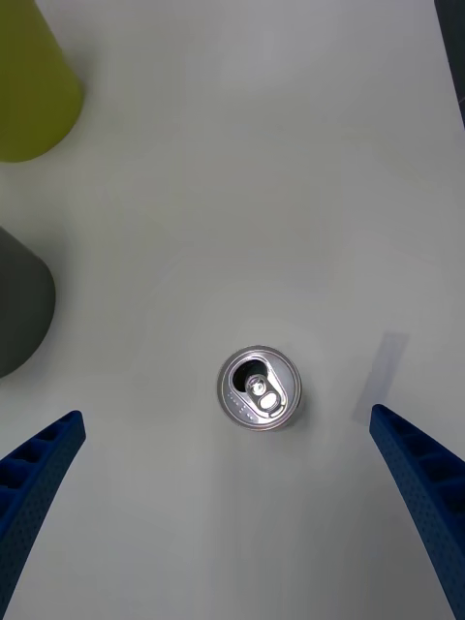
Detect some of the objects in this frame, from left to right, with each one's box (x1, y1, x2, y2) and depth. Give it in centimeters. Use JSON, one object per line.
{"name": "yellow-green cup", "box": [0, 0, 83, 162], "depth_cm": 42.8}
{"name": "dark gray cup", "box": [0, 227, 55, 377], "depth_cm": 36.6}
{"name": "silver soda can", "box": [217, 346, 302, 431], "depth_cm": 23.4}

